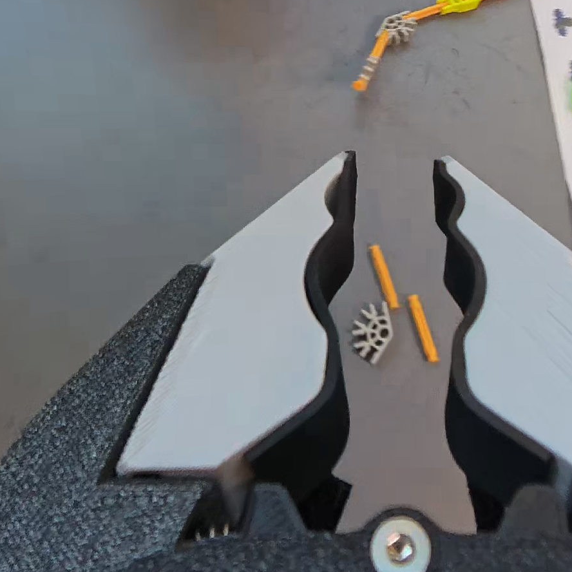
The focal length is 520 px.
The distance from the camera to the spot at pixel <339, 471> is 185 mm.
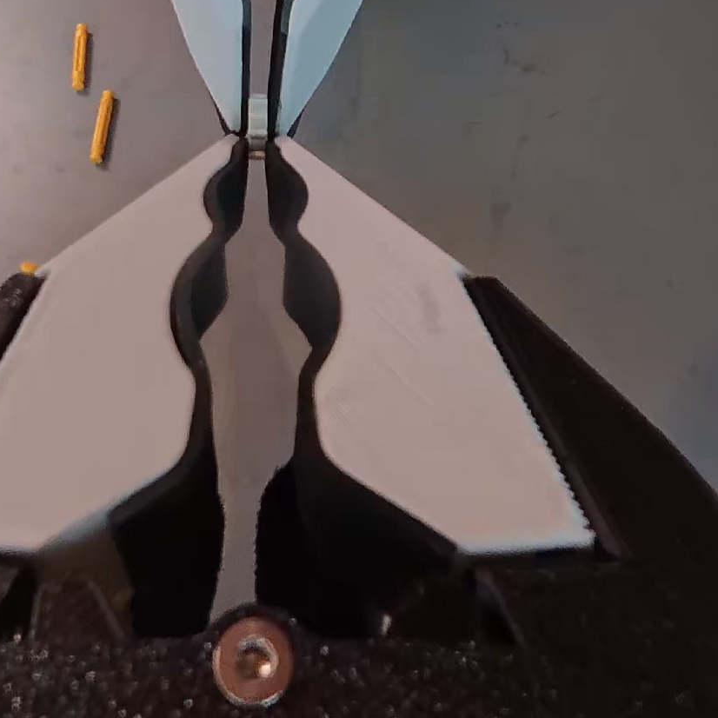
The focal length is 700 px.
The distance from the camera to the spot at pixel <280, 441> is 182 mm.
